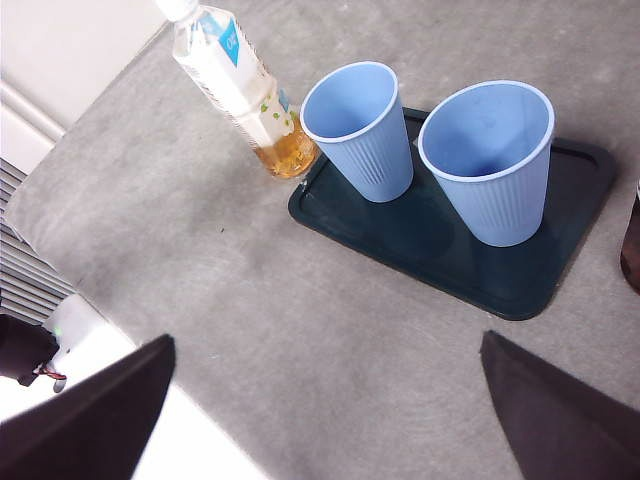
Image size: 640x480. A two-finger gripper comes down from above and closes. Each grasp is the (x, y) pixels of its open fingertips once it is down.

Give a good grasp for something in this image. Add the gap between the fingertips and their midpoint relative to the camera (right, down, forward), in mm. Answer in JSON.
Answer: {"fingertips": [[423, 174], [559, 139]], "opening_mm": 90, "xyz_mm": [111, -56, 313]}

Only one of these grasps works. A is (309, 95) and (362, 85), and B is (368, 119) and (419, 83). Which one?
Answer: B

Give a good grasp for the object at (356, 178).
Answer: [[310, 145], [412, 122]]

